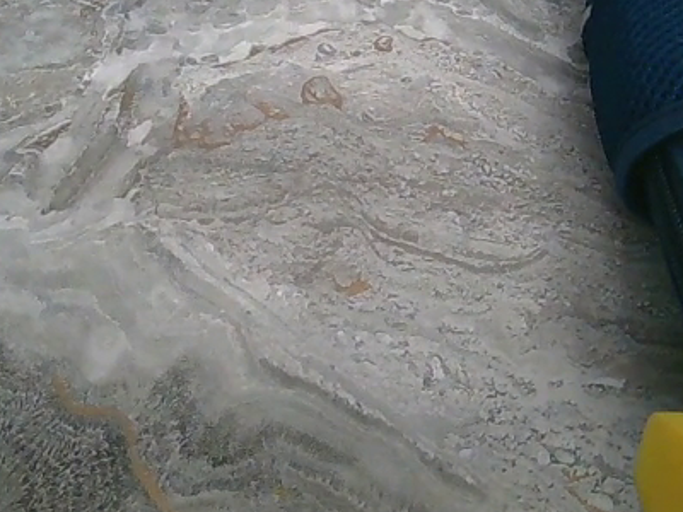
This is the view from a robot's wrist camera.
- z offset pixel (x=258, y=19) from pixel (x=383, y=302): 0.063 m
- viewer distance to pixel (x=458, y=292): 0.182 m
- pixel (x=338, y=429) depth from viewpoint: 0.160 m
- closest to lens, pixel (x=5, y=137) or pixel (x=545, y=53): pixel (x=5, y=137)
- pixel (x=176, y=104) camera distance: 0.216 m
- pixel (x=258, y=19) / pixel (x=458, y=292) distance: 0.130 m
